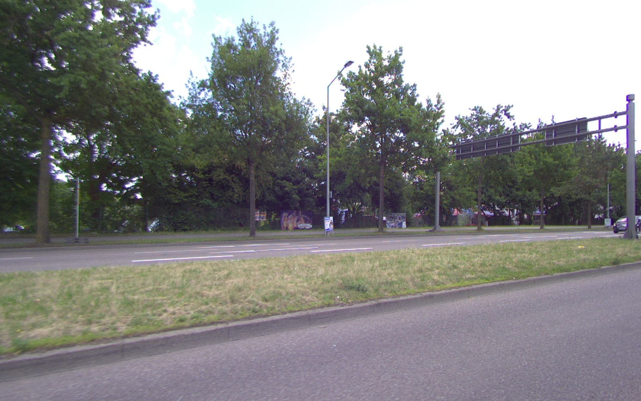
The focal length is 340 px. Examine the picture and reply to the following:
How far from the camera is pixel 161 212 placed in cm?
2303

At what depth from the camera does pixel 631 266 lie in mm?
8602

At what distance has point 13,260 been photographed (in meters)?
9.63

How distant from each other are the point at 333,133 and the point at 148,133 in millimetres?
17478

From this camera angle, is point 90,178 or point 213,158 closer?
point 90,178

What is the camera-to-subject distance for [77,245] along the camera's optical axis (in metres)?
14.6

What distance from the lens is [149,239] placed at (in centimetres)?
1610

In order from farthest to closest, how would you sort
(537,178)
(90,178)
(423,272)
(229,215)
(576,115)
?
(537,178) > (229,215) > (90,178) > (576,115) > (423,272)

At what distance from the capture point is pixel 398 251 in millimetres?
9643

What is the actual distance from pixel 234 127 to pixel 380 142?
10448 mm

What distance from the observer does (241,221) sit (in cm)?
3060

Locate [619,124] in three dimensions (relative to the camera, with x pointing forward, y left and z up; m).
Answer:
(17.31, -15.37, 3.76)

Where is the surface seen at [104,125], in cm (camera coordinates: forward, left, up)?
(1536, 956, 318)

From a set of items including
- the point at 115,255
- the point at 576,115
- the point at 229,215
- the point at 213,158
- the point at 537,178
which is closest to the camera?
the point at 115,255

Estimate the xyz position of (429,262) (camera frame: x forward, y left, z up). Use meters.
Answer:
(7.38, -2.36, -1.29)

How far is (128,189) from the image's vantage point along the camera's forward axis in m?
24.1

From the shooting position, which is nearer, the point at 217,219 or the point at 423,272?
the point at 423,272

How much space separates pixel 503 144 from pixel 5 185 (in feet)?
97.1

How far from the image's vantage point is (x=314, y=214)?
32524mm

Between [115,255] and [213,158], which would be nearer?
[115,255]

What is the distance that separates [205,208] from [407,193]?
22.9m

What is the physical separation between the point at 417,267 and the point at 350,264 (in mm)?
1357

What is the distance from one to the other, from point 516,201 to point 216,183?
4117 cm
